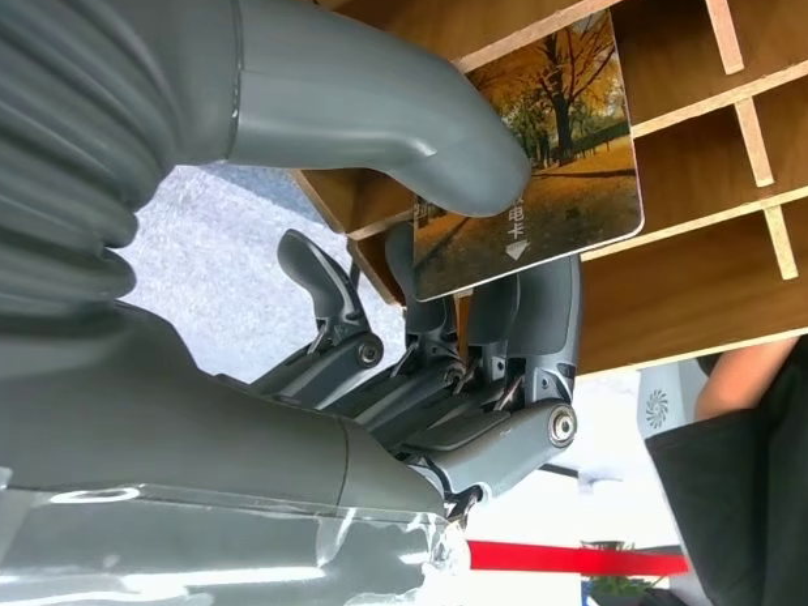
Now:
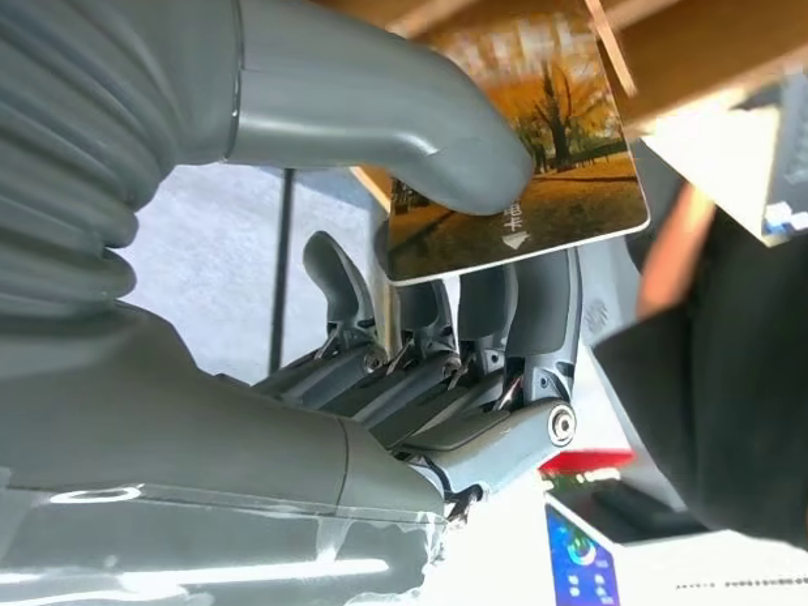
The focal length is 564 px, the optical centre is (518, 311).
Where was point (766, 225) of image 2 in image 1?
out of view
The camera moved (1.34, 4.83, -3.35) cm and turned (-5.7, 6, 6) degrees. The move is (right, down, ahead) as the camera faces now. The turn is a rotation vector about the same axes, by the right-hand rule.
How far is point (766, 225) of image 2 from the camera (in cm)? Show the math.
In image 1: out of view, so can't triangulate
Estimated depth ≈ 49.2 cm
